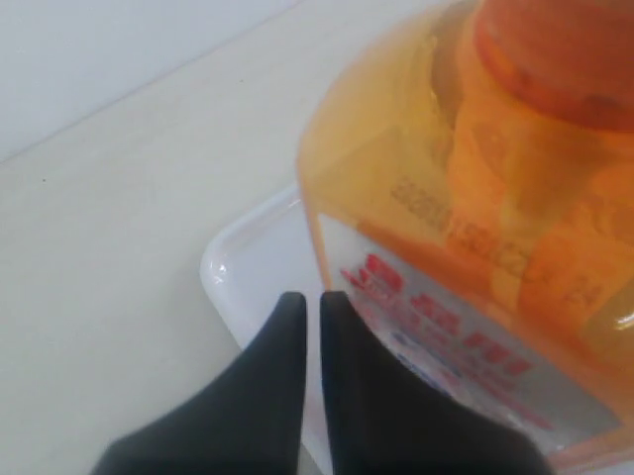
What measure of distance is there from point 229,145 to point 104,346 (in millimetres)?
167

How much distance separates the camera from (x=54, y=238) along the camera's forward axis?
0.345 m

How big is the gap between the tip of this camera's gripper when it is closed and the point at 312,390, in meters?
0.165

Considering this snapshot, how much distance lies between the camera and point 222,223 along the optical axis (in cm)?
33.8

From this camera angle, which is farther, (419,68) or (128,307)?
(419,68)

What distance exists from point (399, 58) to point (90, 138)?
258 mm

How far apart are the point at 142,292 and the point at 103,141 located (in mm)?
145

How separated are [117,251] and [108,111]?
14.0 centimetres

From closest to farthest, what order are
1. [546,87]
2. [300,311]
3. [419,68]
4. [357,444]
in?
[357,444] → [300,311] → [546,87] → [419,68]

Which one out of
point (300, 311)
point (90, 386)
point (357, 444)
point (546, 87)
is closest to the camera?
point (357, 444)

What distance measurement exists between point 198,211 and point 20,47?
0.514 feet

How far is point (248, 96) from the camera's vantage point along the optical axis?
403 mm

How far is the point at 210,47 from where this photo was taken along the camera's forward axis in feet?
1.389

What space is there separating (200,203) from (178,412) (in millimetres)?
293

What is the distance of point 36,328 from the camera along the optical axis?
0.309m

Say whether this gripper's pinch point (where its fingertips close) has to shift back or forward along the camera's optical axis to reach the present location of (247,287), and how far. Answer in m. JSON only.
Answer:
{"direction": "forward", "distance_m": 0.189}

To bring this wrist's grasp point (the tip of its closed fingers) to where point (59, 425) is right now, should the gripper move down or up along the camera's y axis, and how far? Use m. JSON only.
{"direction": "down", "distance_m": 0.085}

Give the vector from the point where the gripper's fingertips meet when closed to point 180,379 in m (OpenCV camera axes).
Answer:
(-0.079, 0.063, 0.163)

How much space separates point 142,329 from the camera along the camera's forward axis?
30.2 centimetres

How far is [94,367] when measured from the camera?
0.956 ft

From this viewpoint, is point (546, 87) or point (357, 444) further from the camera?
point (546, 87)

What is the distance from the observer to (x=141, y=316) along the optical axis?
30.7cm

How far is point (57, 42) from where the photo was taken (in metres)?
0.337

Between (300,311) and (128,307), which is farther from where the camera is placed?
(128,307)

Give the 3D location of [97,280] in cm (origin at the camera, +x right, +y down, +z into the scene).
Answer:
(-14.3, 4.3, 32.3)

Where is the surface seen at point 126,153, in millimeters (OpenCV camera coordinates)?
(-147, -48, 382)

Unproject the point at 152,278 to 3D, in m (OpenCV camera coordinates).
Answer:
(-0.107, 0.041, 0.320)
